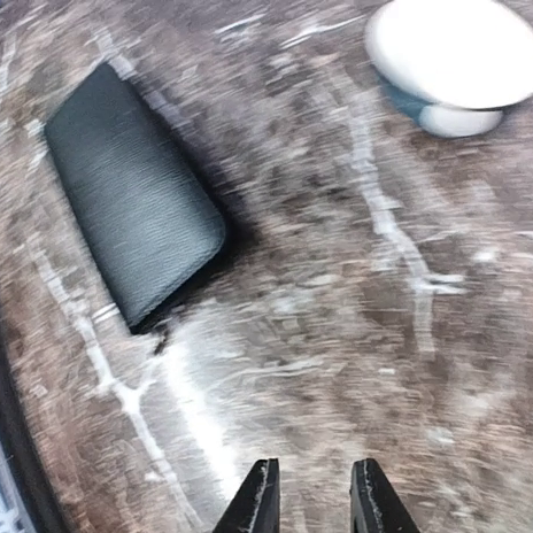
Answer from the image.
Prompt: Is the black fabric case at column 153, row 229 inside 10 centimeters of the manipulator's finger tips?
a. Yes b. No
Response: b

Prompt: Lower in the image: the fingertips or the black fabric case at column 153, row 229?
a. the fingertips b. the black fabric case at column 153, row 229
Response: a

